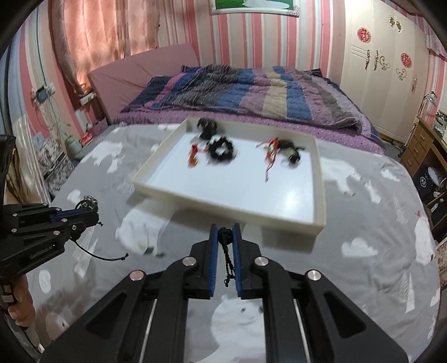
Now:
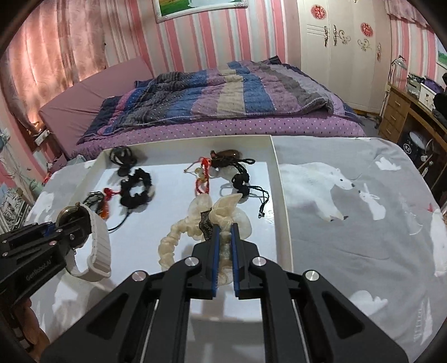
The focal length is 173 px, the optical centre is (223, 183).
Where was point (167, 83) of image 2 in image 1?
[216, 74]
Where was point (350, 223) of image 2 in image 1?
[356, 198]
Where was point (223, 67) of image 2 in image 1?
[268, 69]
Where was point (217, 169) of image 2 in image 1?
[279, 149]
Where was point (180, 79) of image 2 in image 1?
[228, 72]
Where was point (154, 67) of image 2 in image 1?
[201, 56]
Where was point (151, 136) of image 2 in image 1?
hidden
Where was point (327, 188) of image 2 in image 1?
[345, 176]
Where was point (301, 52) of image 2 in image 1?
[343, 70]
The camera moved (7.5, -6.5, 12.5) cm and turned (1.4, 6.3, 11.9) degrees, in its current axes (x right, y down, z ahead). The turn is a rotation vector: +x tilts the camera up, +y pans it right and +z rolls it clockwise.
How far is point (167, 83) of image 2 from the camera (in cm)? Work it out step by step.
Match in image 1: (216, 74)
Lens distortion: too large to triangulate
Depth: about 141.0 cm
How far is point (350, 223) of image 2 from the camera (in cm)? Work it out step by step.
Match in image 1: (356, 198)
Lens distortion: too large to triangulate
Depth: about 16.8 cm
